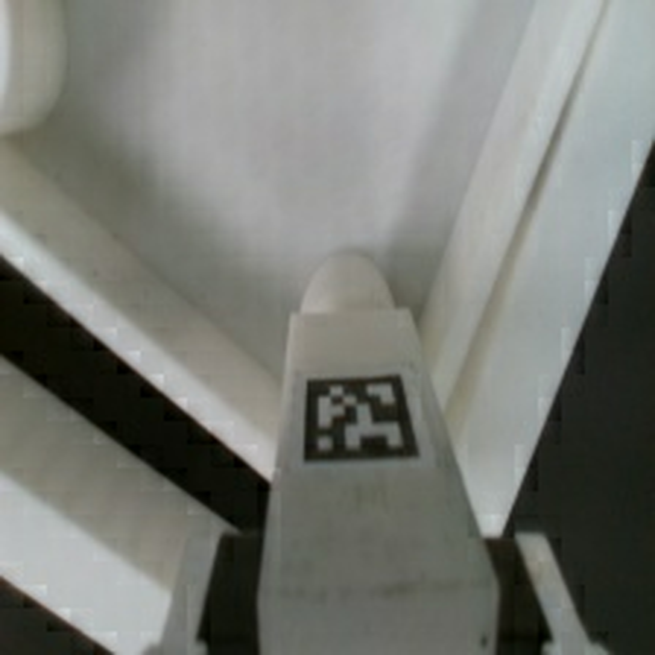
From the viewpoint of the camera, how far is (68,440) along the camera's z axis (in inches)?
6.11

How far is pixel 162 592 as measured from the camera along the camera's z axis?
0.469ft

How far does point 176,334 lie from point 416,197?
0.079 metres

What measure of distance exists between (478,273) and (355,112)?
0.047 metres

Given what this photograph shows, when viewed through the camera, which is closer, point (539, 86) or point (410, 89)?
point (539, 86)

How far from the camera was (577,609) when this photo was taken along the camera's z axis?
17.5cm

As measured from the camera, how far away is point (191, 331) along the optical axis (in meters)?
0.148

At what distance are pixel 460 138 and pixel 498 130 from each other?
1.2cm

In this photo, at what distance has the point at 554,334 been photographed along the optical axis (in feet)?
0.411

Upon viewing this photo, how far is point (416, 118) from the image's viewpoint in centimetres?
14.3

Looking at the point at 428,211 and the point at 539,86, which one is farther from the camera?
the point at 428,211

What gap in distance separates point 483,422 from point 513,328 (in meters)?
0.017

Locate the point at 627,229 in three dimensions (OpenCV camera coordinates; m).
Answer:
(0.094, -0.017, 0.148)

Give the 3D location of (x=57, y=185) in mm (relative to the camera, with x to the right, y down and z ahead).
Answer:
(-88, -24, 147)

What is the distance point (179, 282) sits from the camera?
153 millimetres

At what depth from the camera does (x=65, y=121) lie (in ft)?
0.472

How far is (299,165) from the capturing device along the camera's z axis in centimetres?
14.6

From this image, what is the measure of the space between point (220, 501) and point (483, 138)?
0.114m

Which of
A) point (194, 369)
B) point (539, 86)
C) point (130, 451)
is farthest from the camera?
point (130, 451)

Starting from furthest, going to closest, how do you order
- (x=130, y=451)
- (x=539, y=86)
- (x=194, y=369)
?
(x=130, y=451)
(x=194, y=369)
(x=539, y=86)

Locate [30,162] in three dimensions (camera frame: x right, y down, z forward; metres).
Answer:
(-0.095, -0.028, 0.146)

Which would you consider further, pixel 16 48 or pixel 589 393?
pixel 589 393

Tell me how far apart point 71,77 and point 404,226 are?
0.106m
